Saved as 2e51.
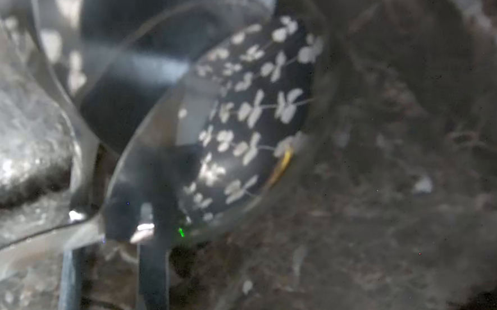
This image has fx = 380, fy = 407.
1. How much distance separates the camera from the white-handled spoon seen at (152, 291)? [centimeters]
8.2
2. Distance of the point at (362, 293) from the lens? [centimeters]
10.6
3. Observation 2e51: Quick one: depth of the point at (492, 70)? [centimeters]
8.9
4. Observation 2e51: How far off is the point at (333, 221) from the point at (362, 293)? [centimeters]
2.2
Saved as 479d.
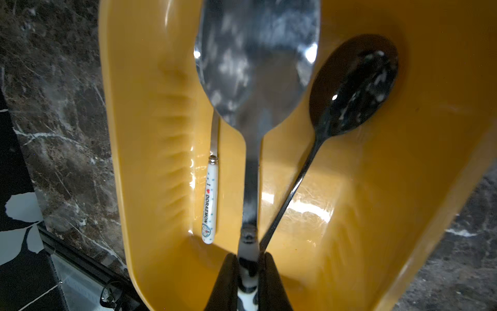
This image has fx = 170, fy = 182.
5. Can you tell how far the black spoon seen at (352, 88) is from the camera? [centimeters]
9.5
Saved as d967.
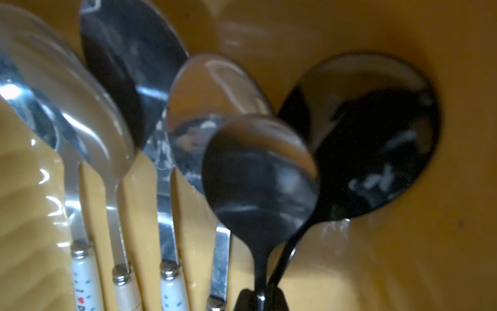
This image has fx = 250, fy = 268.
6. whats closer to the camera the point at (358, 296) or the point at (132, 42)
point at (132, 42)
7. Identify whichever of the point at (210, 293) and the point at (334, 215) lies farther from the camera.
point at (210, 293)
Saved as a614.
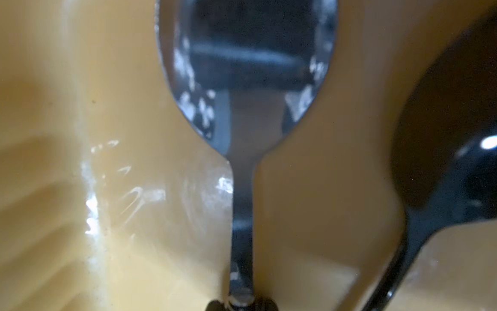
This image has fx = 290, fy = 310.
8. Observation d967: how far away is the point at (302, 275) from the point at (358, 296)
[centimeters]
2.3
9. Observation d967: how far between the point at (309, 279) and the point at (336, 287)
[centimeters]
1.1
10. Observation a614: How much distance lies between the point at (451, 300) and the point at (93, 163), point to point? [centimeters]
11.1
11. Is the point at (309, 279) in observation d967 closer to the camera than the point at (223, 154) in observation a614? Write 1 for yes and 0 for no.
0
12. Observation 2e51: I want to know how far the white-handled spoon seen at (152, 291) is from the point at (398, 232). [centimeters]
5.9
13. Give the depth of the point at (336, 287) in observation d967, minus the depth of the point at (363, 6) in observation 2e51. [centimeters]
2.2
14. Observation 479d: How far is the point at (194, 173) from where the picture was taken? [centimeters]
17.0
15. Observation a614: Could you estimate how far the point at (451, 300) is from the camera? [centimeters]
8.4
